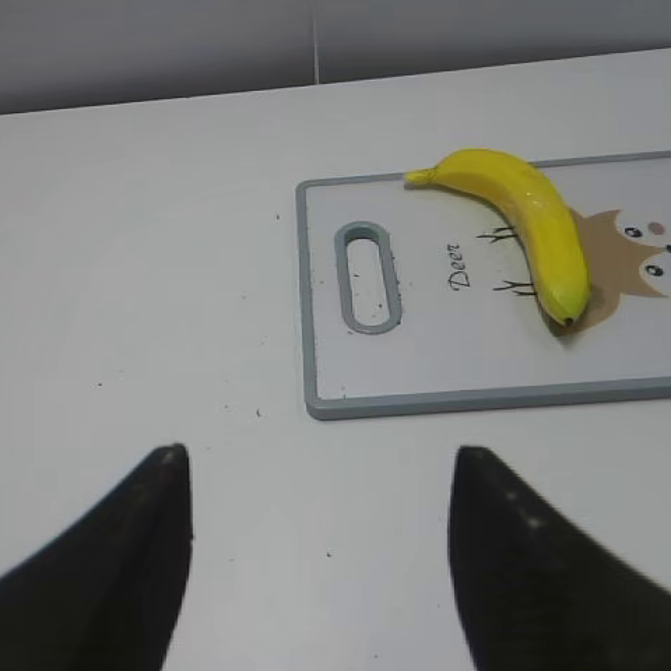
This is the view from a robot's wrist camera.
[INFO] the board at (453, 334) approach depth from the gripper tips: 308 mm
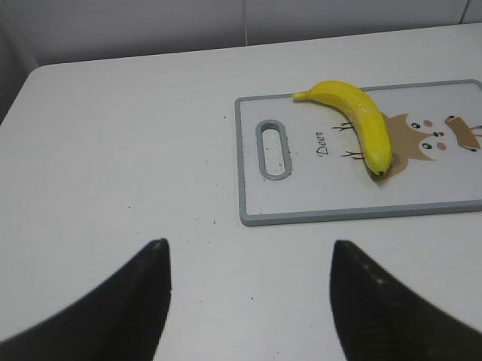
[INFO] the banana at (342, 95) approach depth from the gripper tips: 404 mm
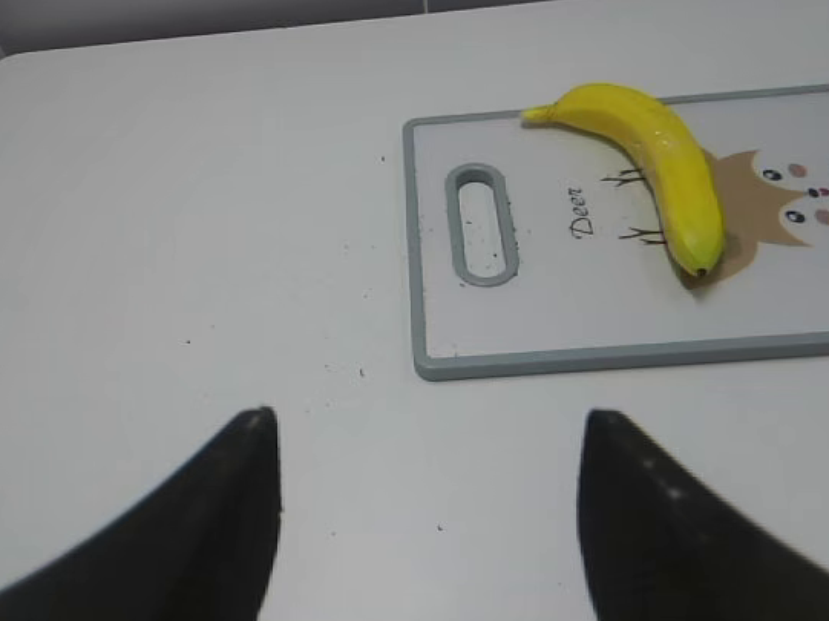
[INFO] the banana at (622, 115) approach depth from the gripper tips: 402 mm
